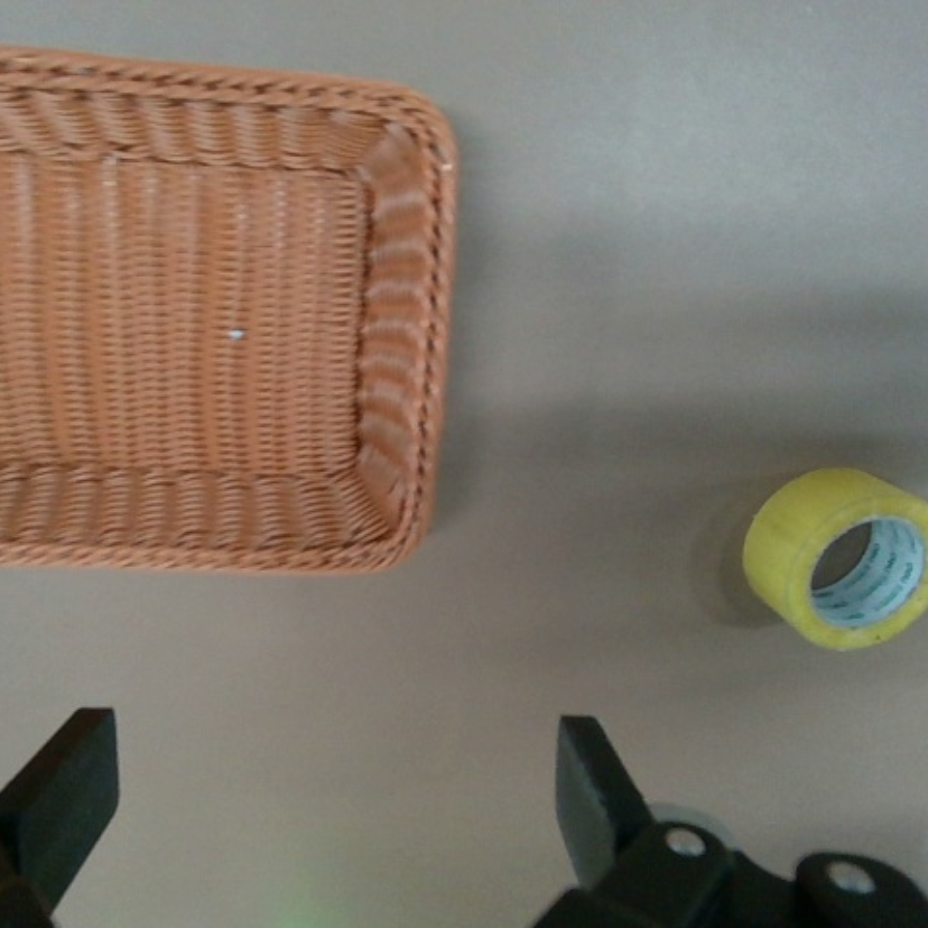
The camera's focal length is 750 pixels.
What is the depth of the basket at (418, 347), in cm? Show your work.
Real span: about 24.4 cm
Edges: (90, 563), (110, 61)
Span in the image = sqrt((110 - 90)^2 + (563 - 61)^2) = 502 px
Distance from the camera = focal length * real span / span in the image = 750 * 24.4 / 502 = 36.5 cm
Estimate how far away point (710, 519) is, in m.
0.500
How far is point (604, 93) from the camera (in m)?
0.402
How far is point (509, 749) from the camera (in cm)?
54.7
